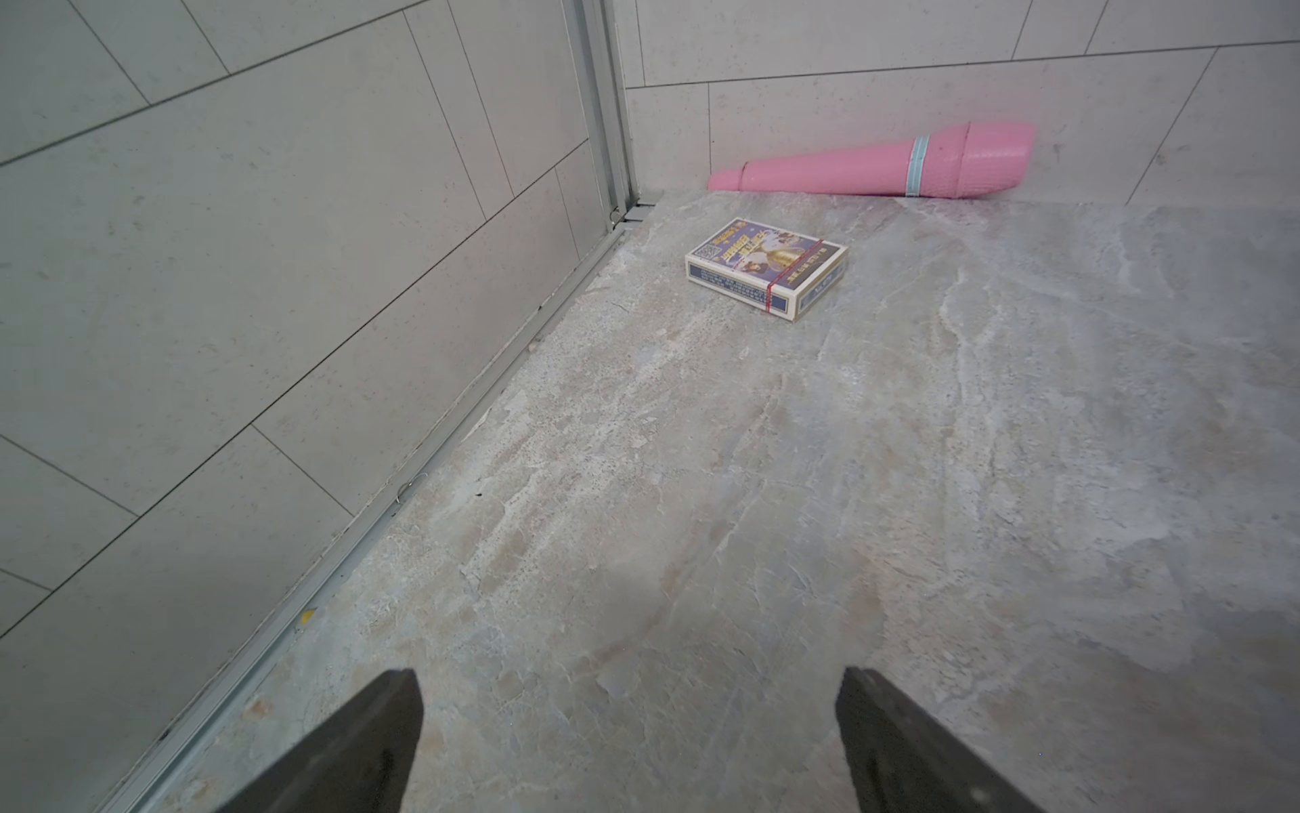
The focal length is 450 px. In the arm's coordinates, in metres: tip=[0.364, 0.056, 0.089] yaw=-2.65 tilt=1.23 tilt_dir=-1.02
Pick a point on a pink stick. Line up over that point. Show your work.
Pink stick: at (880, 164)
Spot straight below the gripper: (668, 758)
Offset right in the picture ≈ 0.181 m
Offset up in the picture ≈ 0.335 m
Picture right, in the arm's axes = (cos(yaw), sin(yaw)) = (cos(-2.65), sin(-2.65)) = (-0.882, -0.472)
Picture up, in the arm's axes = (-sin(yaw), cos(yaw)) = (0.472, -0.882)
Move = offset right × picture right + offset up × picture up = 0.181 × (-0.882, -0.472) + 0.335 × (0.472, -0.882) = (-0.002, -0.381) m
Goal = tip + move = (0.364, 0.056) + (-0.002, -0.381) = (0.362, -0.325) m
Distance to move = √((-0.002)² + (-0.381)²) = 0.381 m
Lined up before moving (within 0.02 m)? 0.381 ≥ 0.02, so no
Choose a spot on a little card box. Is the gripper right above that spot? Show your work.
Little card box: at (768, 267)
Spot straight below the gripper: (668, 758)
Offset right in the picture ≈ 0.079 m
Offset up in the picture ≈ 0.237 m
Picture right, in the arm's axes = (cos(yaw), sin(yaw)) = (cos(-2.65), sin(-2.65)) = (-0.882, -0.472)
Picture up, in the arm's axes = (-sin(yaw), cos(yaw)) = (0.472, -0.882)
Move = offset right × picture right + offset up × picture up = 0.079 × (-0.882, -0.472) + 0.237 × (0.472, -0.882) = (0.042, -0.246) m
Goal = tip + move = (0.364, 0.056) + (0.042, -0.246) = (0.406, -0.190) m
Distance to move = √(0.042² + (-0.246)²) = 0.250 m
Lined up (within 0.02 m)? 0.250 ≥ 0.02, so no
